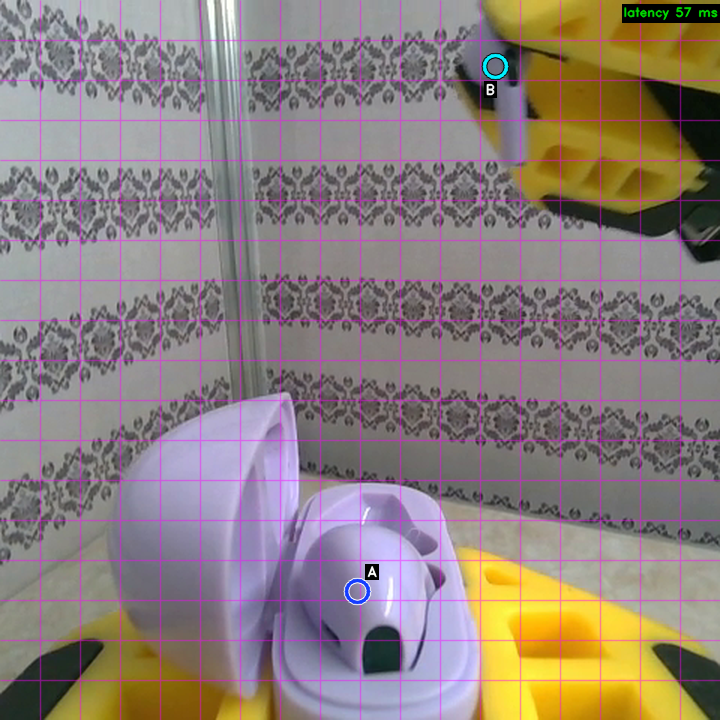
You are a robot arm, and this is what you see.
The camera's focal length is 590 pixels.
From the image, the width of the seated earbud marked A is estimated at 1.4 cm.
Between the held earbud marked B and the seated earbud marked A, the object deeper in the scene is the held earbud.
